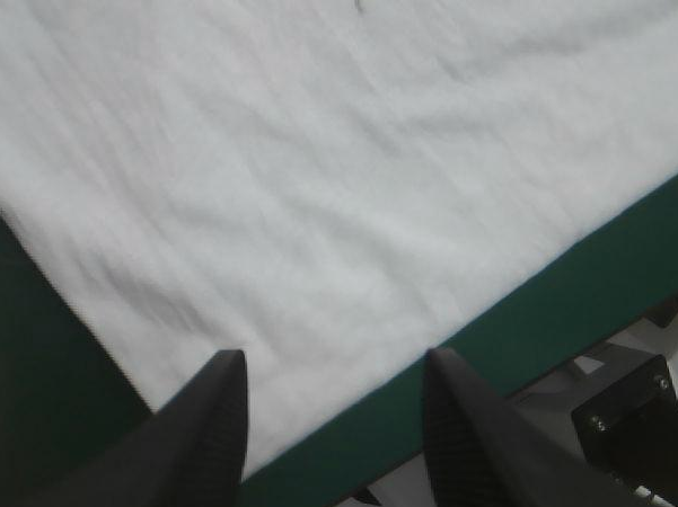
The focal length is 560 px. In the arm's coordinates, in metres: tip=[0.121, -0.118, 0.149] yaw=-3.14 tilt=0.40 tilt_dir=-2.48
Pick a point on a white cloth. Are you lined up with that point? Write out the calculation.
White cloth: pixel (308, 185)
Spot straight below the gripper: (266, 309)
Gap right in the picture ≈ 0.017 m
Gap up in the picture ≈ 0.042 m
Picture right, in the arm's axes = (cos(yaw), sin(yaw)) = (cos(-3.14), sin(-3.14)) = (-1.000, -0.002)
Picture up, in the arm's axes = (-sin(yaw), cos(yaw)) = (0.002, -1.000)
Move = gap right × picture right + gap up × picture up = 0.017 × (-1.000, -0.002) + 0.042 × (0.002, -1.000) = (-0.017, -0.042) m
Goal = tip + move = (0.121, -0.118) + (-0.017, -0.042) = (0.104, -0.160) m
Distance to move = √((-0.017)² + (-0.042)²) = 0.045 m
Lined up (within 0.02 m)? 0.045 ≥ 0.02, so no
